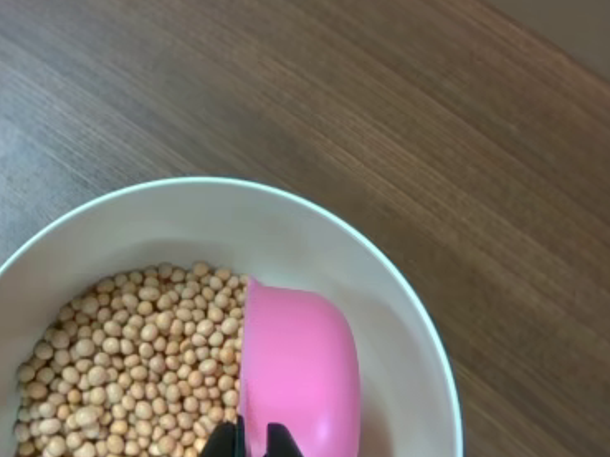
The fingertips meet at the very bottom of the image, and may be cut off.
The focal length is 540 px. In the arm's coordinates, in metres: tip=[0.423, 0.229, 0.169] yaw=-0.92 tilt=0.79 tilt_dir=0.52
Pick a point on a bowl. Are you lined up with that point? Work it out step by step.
Bowl: at (233, 222)
Spot straight below the gripper: (206, 450)
Offset right in the picture ~ 0.004 m
Offset up in the picture ~ 0.085 m
Picture right, in the arm's axes = (cos(yaw), sin(yaw)) = (cos(-0.92), sin(-0.92)) = (0.606, -0.796)
Picture up, in the arm's axes = (-sin(yaw), cos(yaw)) = (0.796, 0.606)
Move = offset right * picture right + offset up * picture up = 0.004 * (0.606, -0.796) + 0.085 * (0.796, 0.606) = (0.070, 0.048) m
Target = tip + move = (0.423, 0.229) + (0.070, 0.048) = (0.493, 0.277) m
Distance to move = sqrt(0.070**2 + 0.048**2) = 0.085 m
Lined up (within 0.02 m)? 0.085 >= 0.02, so no
